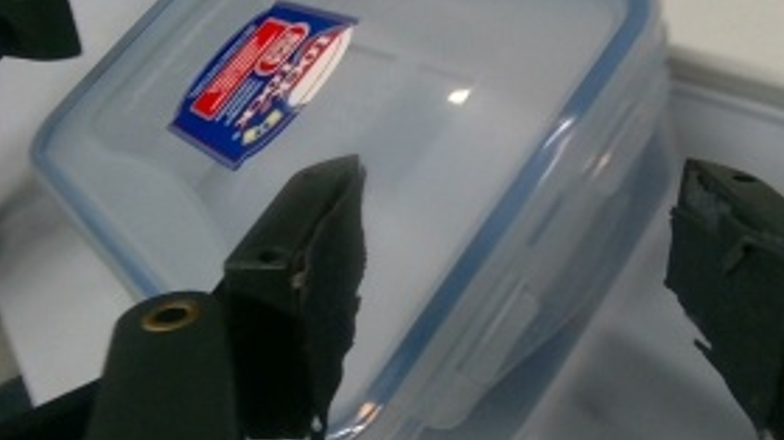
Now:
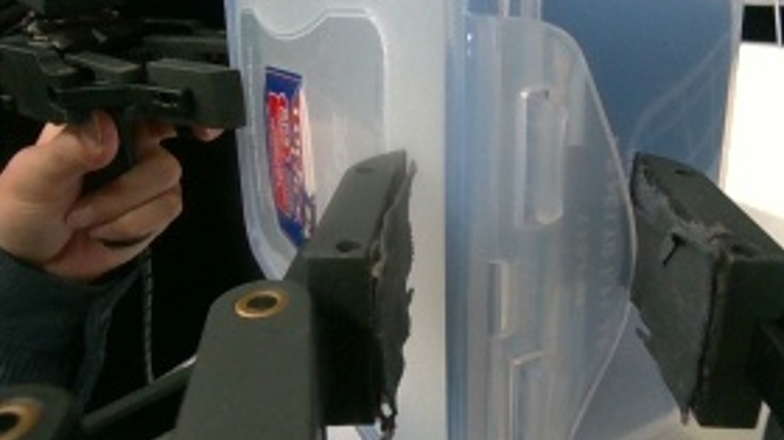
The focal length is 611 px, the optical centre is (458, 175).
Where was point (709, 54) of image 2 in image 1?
moved
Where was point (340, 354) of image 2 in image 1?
on the gripper
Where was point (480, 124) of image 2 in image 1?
moved
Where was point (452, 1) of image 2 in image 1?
moved
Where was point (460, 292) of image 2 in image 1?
moved
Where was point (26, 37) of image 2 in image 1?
moved
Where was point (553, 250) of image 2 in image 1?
moved
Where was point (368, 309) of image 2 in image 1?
on the gripper
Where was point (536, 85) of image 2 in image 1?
moved
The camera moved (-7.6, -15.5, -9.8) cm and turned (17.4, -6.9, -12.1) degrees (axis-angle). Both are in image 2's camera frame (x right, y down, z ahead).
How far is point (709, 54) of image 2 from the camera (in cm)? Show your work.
In image 1: it moved, so can't triangulate
Depth ≈ 12.3 cm
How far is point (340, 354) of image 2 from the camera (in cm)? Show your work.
In image 1: it moves with the camera, so can't triangulate
Depth ≈ 7.2 cm
